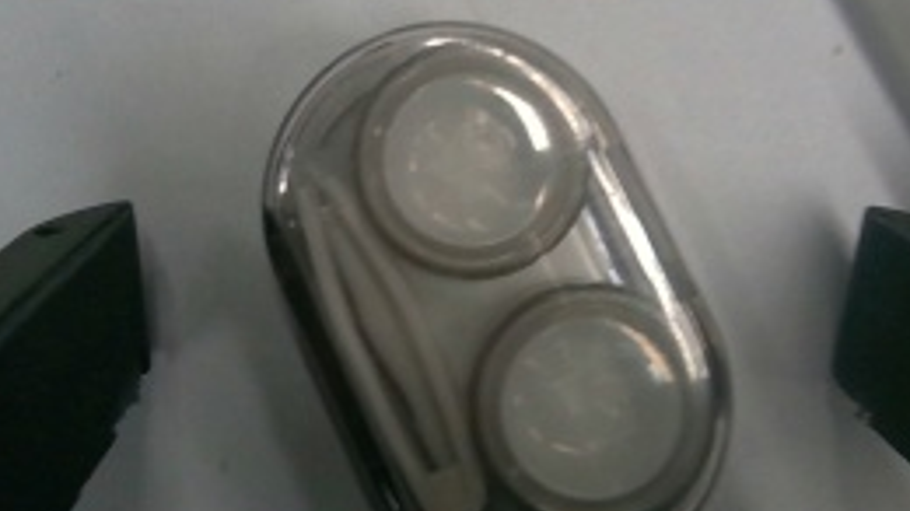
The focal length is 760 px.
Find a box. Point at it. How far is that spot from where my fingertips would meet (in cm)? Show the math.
Where the fingertips would meet: at (478, 243), depth ≈ 11.2 cm
Box: at (533, 278), depth ≈ 8.3 cm
Forward = object depth - fingertip depth = 8.3 - 11.2 = -2.9 cm
Right of the fingertips ≈ 0.4 cm
Down from the fingertips ≈ 0.2 cm
Straight-line distance = sqrt(forward^2 + right^2 + down^2) = sqrt((-2.9)^2 + 0.4^2 + 0.2^2) = 2.9 cm
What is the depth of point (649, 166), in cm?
10.2
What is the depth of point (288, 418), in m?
0.101
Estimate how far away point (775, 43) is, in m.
0.102
